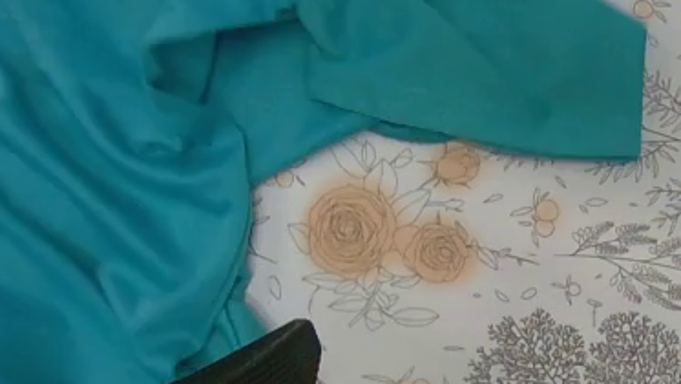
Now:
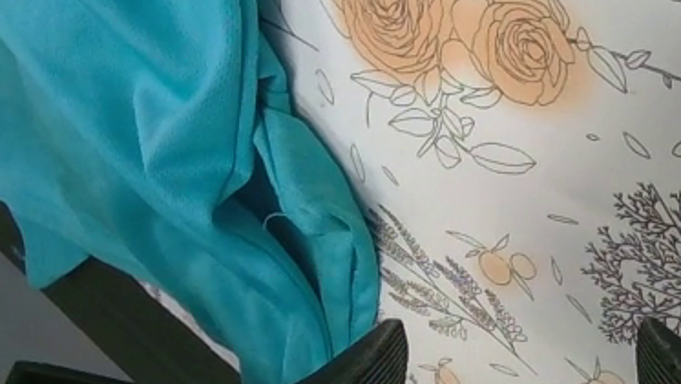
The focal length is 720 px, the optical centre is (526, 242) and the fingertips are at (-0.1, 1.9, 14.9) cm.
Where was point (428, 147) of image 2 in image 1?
[358, 318]
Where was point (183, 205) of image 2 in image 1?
[154, 363]
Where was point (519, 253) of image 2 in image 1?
[419, 378]
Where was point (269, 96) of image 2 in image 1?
[234, 291]
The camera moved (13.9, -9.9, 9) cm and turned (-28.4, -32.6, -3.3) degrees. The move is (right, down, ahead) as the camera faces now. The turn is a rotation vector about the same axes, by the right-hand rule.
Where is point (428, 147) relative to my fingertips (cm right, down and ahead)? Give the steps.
Match in image 1: (358, 318)
Lens distortion: small
Without the rotation = (358, 318) rotated by (28.4, 32.6, 3.3) degrees = (801, -67)
Disparity in x = 801 − 428 = 373 px
Pixels from centre = 801 − 526 = 275 px
Depth = (focal length × move right − pixels from centre × move ahead) / disparity = (720 × 13.9 − 275 × 9) / 373 = (10008 − 2475) / 373 = 7533 / 373 = 20.2 cm
Right of the camera = (x − centre x) × depth / focal length = (428 − 526) × 20.2 / 720 = -2.7 cm
Down from the camera = (y − centre y) × depth / focal length = (147 − 242) × 20.2 / 720 = -2.7 cm
From the fingertips = (right, down, depth) − fingertips = (-2.7, -2.7, 20.2) − (-0.1, 1.9, 14.9) = (-2.6, -4.6, 5.3) cm
Between the fingers? no
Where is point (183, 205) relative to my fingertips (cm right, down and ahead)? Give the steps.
Match in image 1: (154, 363)
Lens distortion: small
Without the rotation = (154, 363) rotated by (28.4, 32.6, 3.3) degrees = (599, -16)
Disparity in x = 599 − 183 = 416 px
Pixels from centre = 599 − 526 = 73 px
Depth = (focal length × move right − pixels from centre × move ahead) / disparity = (720 × 13.9 − 73 × 9) / 416 = (10008 − 657) / 416 = 9351 / 416 = 22.5 cm
Right of the camera = (x − centre x) × depth / focal length = (183 − 526) × 22.5 / 720 = -10.7 cm
Down from the camera = (y − centre y) × depth / focal length = (205 − 242) × 22.5 / 720 = -1.2 cm
From the fingertips = (right, down, depth) − fingertips = (-10.7, -1.2, 22.5) − (-0.1, 1.9, 14.9) = (-10.6, -3.1, 7.6) cm
Between the fingers? no
